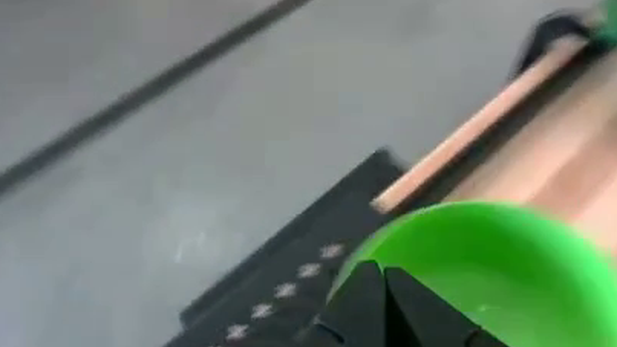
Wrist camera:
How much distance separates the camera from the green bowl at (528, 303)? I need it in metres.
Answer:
around 0.20 m
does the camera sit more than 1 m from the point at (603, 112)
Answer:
nope
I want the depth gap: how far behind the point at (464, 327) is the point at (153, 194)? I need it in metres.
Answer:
around 1.38 m
